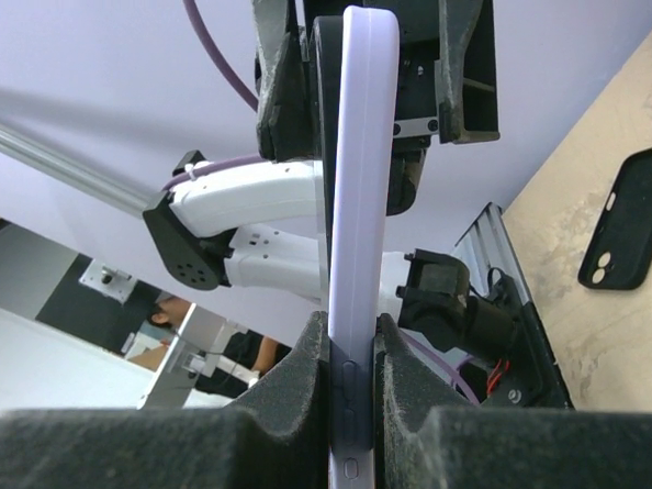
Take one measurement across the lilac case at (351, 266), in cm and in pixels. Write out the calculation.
True size ≈ 1.2 cm
Opposite edges: (329, 266), (380, 268)
Size in the image = sqrt((380 - 329)^2 + (268 - 266)^2) = 51 px
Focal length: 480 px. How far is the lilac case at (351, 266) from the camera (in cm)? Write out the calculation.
Distance = focal length * true size / size in the image = 480 * 1.2 / 51 = 11.3 cm
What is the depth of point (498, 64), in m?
0.649
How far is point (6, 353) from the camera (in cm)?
266.2
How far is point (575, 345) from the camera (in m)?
0.459
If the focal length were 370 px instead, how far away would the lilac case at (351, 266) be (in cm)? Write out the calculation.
Distance = focal length * true size / size in the image = 370 * 1.2 / 51 = 8.7 cm
